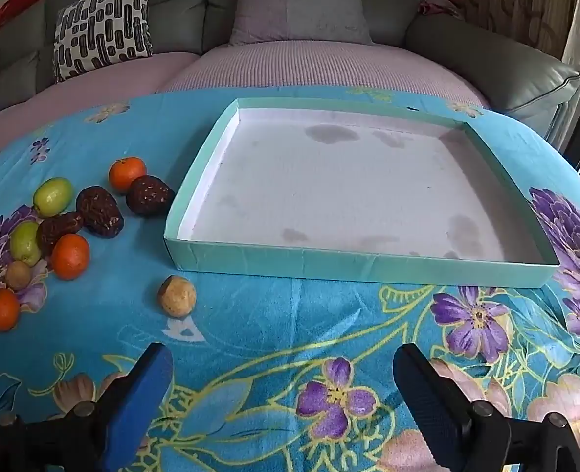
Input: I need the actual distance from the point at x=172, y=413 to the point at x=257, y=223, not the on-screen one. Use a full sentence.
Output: The direct distance between the point at x=172, y=413 and the point at x=257, y=223 works out to 0.145 metres.
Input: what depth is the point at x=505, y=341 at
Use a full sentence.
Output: Along the camera's viewing axis, the point at x=505, y=341 is 0.154 metres out.
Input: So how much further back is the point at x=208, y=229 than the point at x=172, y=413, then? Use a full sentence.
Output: The range offset of the point at x=208, y=229 beyond the point at x=172, y=413 is 0.093 metres.
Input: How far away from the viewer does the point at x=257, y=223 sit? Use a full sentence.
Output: The point at x=257, y=223 sits 0.225 metres from the camera.
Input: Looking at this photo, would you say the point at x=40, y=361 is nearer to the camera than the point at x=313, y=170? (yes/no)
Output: yes
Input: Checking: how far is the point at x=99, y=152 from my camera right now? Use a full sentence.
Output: The point at x=99, y=152 is at a depth of 0.323 metres.
